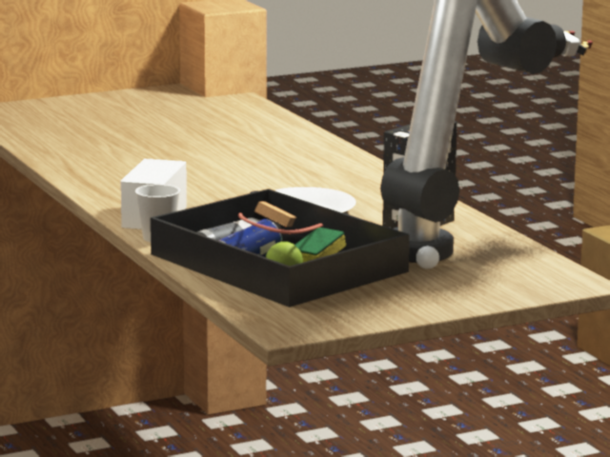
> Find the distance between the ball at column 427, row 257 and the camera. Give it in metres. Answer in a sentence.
From the viewpoint of this photo, the ball at column 427, row 257 is 4.02 m away.
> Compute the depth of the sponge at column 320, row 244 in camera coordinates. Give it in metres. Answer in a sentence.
Looking through the camera, the sponge at column 320, row 244 is about 4.01 m away.
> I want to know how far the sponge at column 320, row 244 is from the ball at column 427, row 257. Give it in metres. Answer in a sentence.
Measured point to point, the sponge at column 320, row 244 and the ball at column 427, row 257 are 0.20 m apart.
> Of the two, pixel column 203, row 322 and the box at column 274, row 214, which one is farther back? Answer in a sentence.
Comparing pixel column 203, row 322 with the box at column 274, row 214, the object at greater depth is pixel column 203, row 322.
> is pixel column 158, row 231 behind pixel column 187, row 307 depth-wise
No
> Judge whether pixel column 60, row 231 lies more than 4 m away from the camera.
Yes
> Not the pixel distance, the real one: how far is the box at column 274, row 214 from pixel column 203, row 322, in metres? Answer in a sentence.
Pixel column 203, row 322 lies at a distance from the box at column 274, row 214 of about 1.41 m.
